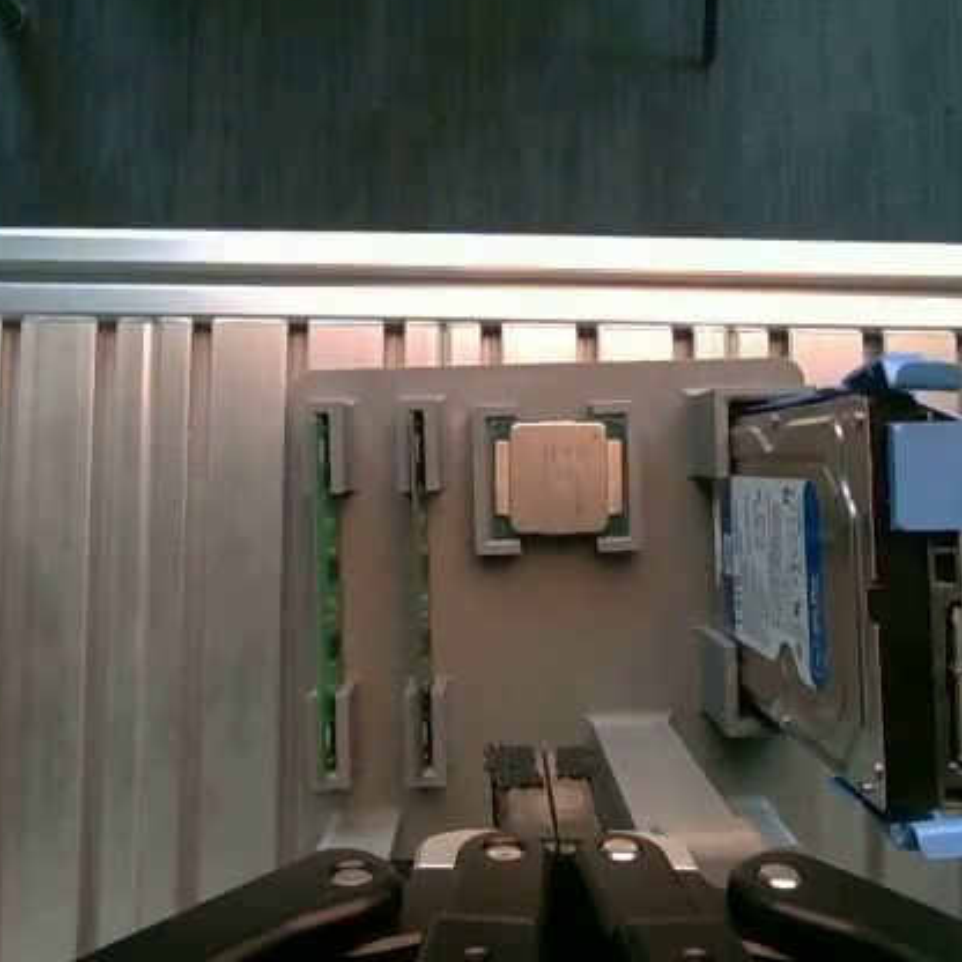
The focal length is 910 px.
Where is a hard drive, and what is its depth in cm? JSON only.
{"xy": [849, 498], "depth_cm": 23.2}
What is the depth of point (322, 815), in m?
0.36
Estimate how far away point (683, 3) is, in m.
1.26
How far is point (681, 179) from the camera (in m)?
1.24
